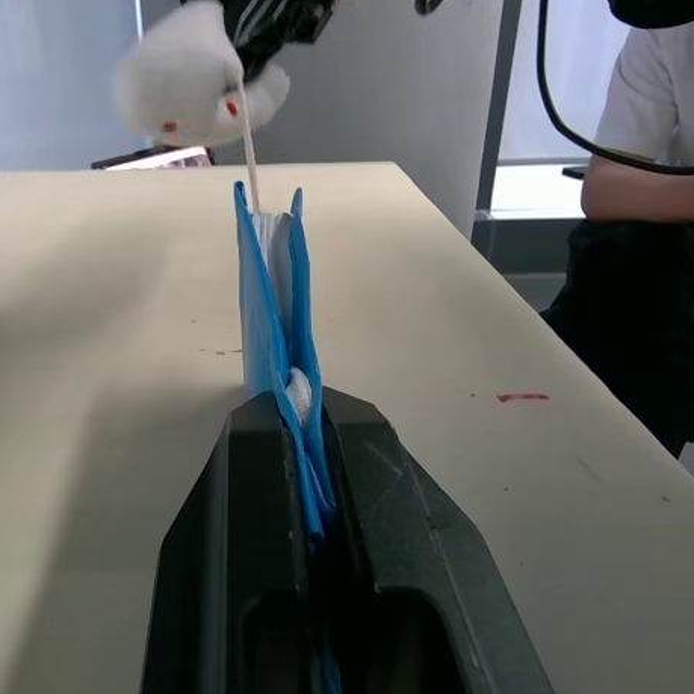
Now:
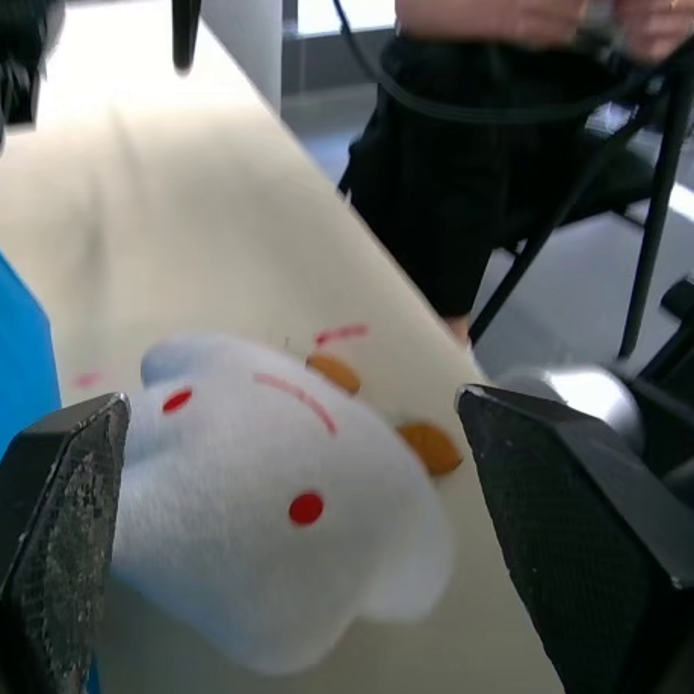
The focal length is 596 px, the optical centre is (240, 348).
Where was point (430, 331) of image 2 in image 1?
[610, 408]
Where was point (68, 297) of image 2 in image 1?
hidden
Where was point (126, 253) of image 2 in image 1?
[339, 320]
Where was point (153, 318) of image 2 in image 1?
[359, 364]
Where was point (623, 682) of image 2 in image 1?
on the gripper
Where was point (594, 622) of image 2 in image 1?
on the gripper
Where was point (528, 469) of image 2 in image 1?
on the gripper
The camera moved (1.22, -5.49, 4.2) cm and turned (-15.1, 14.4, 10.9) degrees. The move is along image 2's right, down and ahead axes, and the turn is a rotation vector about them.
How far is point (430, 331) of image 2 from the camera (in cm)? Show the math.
Match in image 1: (610, 408)
Lens distortion: small
Corrected for the turn = (610, 408) rotated by (15.1, -14.4, -10.9) degrees = (423, 200)
Disparity in y = 200 - 331 = -131 px
Pixels from centre = 200 - 348 = -148 px
Depth = (focal length * move down - pixels from centre * move ahead) / disparity = (596 * (-5.49) - (-148) * 4.2) / (-131) = (-3272.04 - (-621.6)) / (-131) = -2650.44 / (-131) = 20.2 cm
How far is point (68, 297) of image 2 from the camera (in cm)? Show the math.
Match in image 1: hidden, so can't triangulate
Depth ≈ 22.9 cm
